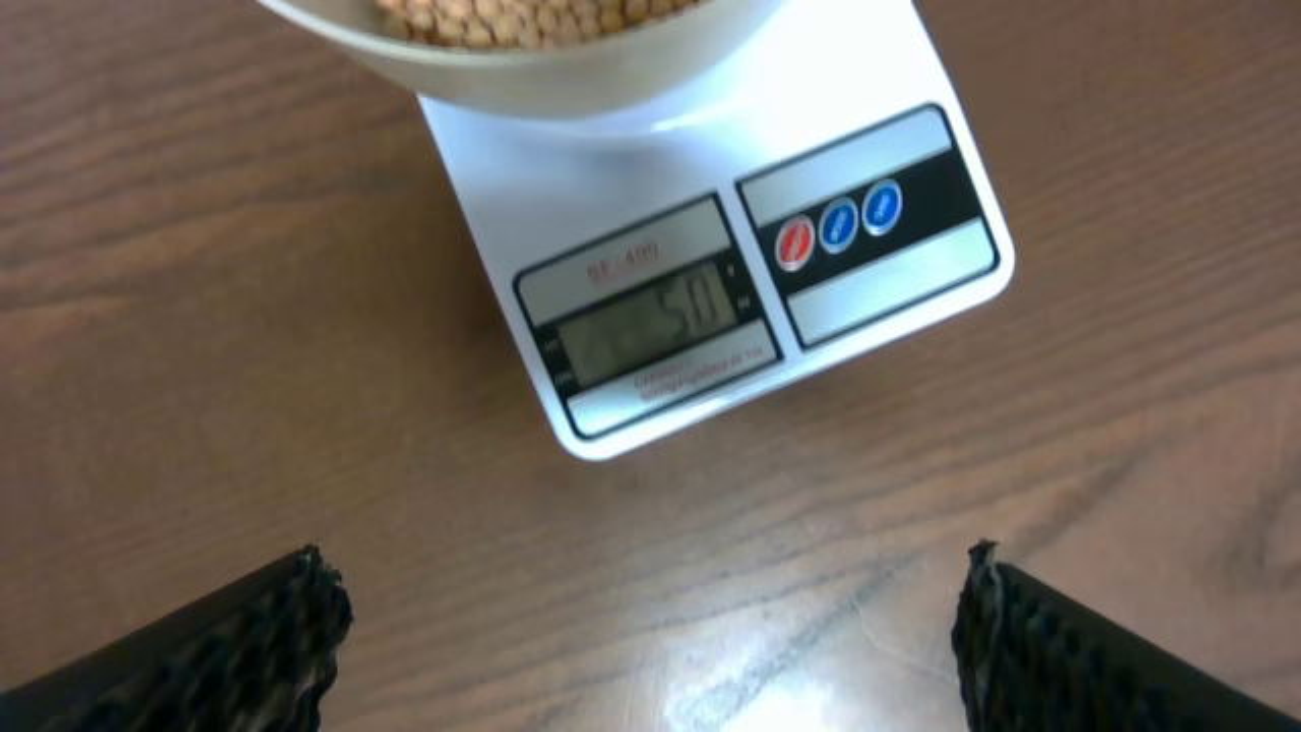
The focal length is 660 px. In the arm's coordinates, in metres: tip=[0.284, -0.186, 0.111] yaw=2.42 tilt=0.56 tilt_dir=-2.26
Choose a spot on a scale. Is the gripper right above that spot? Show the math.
Scale: at (734, 230)
Going straight down, the gripper lands at: (659, 511)
Offset right in the image ≈ 0.022 m
Offset up in the image ≈ 0.085 m
Image right, in the arm's axes = (cos(yaw), sin(yaw)) = (cos(2.42), sin(2.42)) = (-0.751, 0.661)
Image up, in the arm's axes = (-sin(yaw), cos(yaw)) = (-0.661, -0.751)
Move = offset right * image right + offset up * image up = 0.022 * (-0.751, 0.661) + 0.085 * (-0.661, -0.751) = (-0.073, -0.049) m
Goal = tip + move = (0.284, -0.186) + (-0.073, -0.049) = (0.211, -0.235) m
Length of the move = sqrt((-0.073)^2 + (-0.049)^2) = 0.088 m
Lined up (within 0.02 m)? 0.088 >= 0.02, so no
